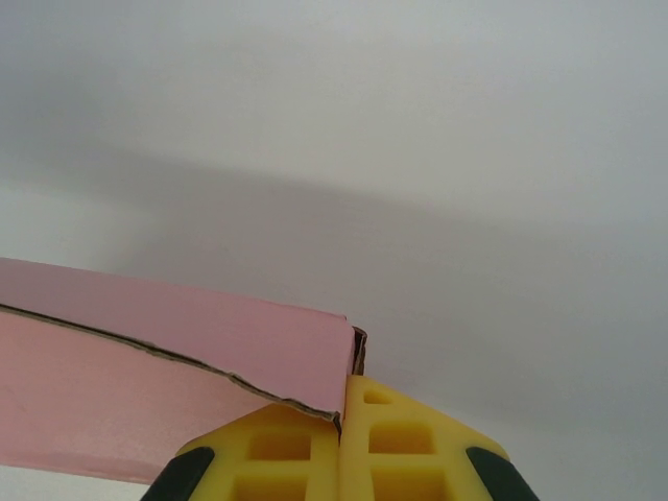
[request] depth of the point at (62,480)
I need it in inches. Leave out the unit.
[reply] 7.3
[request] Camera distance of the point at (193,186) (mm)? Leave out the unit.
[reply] 228
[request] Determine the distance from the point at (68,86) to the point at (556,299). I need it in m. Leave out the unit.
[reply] 0.310
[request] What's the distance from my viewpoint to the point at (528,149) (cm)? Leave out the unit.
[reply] 22.1
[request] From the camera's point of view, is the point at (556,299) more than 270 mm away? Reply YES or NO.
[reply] NO
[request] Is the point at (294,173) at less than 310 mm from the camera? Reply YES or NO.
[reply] YES
